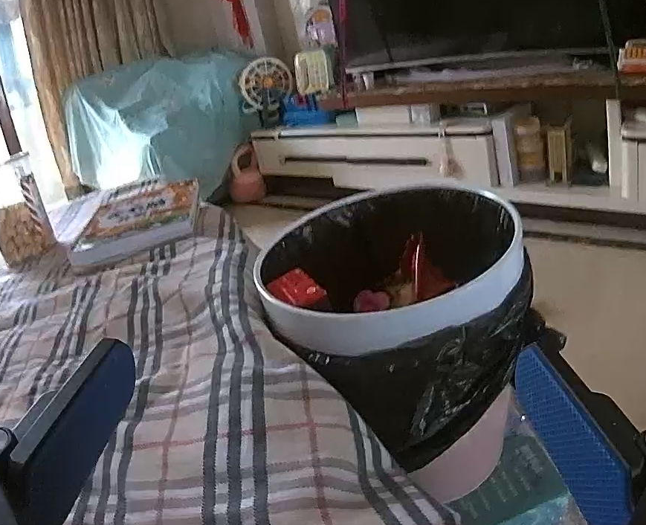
- Work out which of the black bag at 430,369 and pixel 360,176 is closer to the camera.
= black bag at 430,369
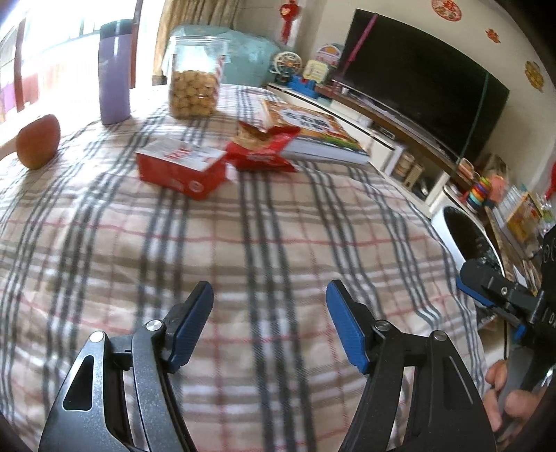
- Work out which of the red carton at 182,167 and pixel 309,165 is closer to the camera.
= red carton at 182,167
